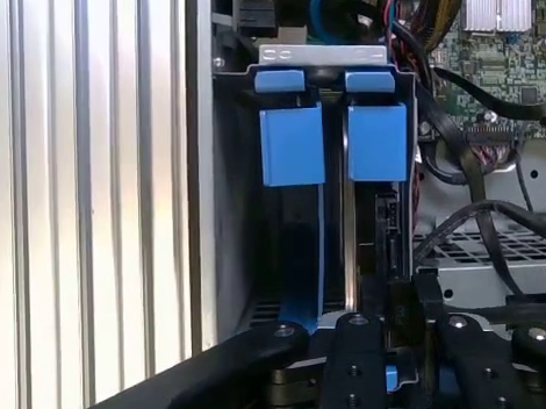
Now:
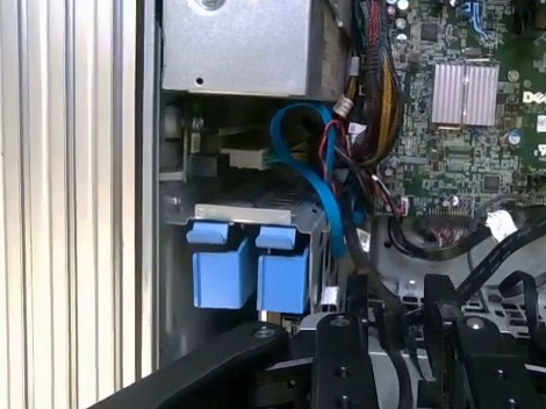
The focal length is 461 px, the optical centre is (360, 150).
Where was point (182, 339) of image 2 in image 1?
[225, 262]
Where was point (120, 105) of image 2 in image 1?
[87, 36]
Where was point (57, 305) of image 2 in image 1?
[2, 299]
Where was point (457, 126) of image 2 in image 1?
[491, 33]
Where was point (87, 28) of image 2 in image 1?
out of view
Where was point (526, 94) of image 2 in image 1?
out of view
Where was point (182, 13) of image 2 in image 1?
out of view
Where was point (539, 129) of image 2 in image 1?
out of view
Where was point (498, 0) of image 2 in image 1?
out of view
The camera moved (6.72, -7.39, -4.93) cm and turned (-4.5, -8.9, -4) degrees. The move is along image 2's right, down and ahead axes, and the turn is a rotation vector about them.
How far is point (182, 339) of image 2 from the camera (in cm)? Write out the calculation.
Same point in image 1: (225, 262)
Lens distortion: small
Corrected for the turn = (225, 262) rotated by (4.5, 8.9, 4) degrees = (296, 214)
Shift in y = 214 - 339 = -125 px
Pixels from centre = 214 - 150 = 64 px
Depth = (focal length * move down - pixels from centre * move ahead) / shift = (461 * (-7.39) - 64 * (-4.93)) / (-125) = (-3406.79 - (-315.52)) / (-125) = -3091.27 / (-125) = 24.7 cm
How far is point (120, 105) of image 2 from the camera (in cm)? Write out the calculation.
Same point in image 1: (87, 36)
Lens distortion: small
Corrected for the turn = (87, 36) rotated by (4.5, 8.9, 4) degrees = (180, -9)
Shift in y = -9 - 105 = -114 px
Pixels from centre = -9 - 150 = -159 px
Depth = (focal length * move down - pixels from centre * move ahead) / shift = (461 * (-7.39) - (-159) * (-4.93)) / (-114) = (-3406.79 - 783.87) / (-114) = -4190.66 / (-114) = 36.8 cm
